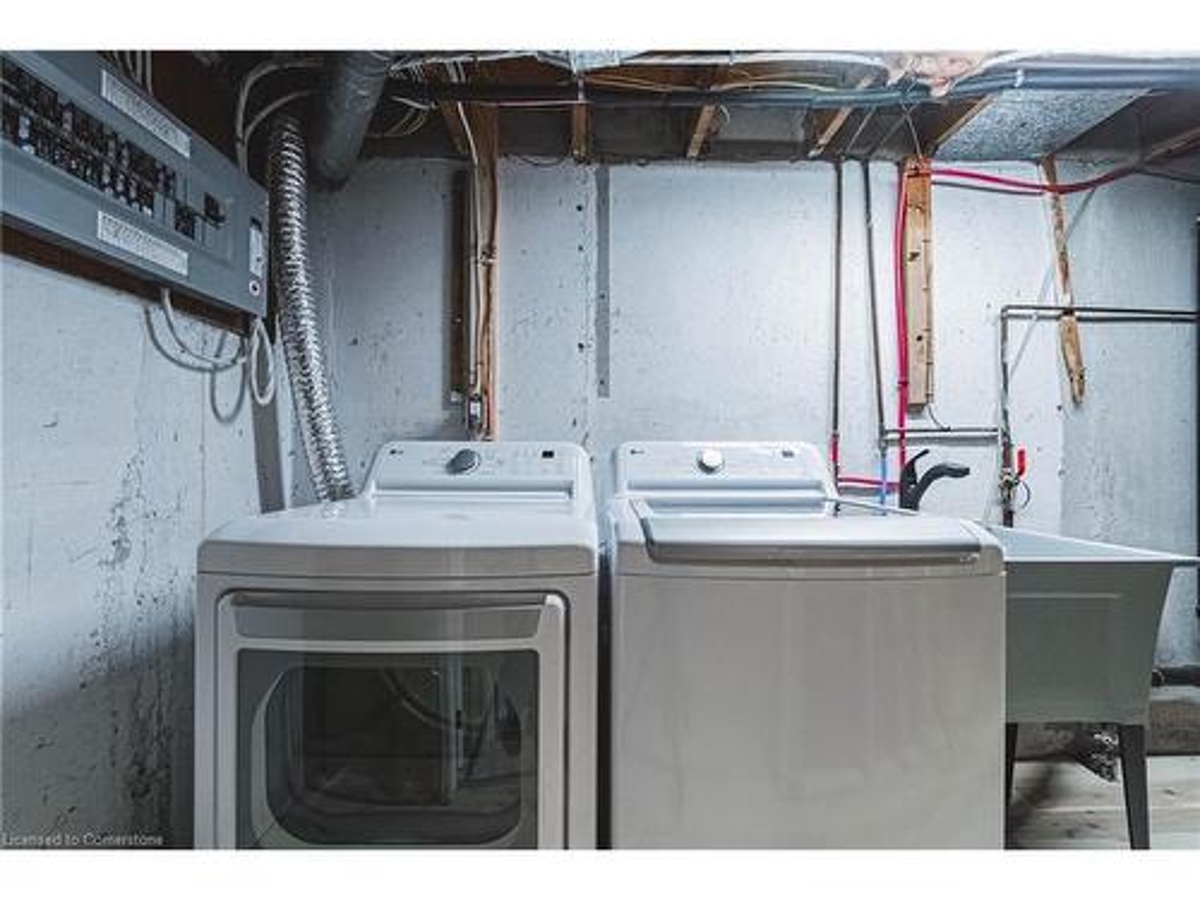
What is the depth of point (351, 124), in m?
1.788
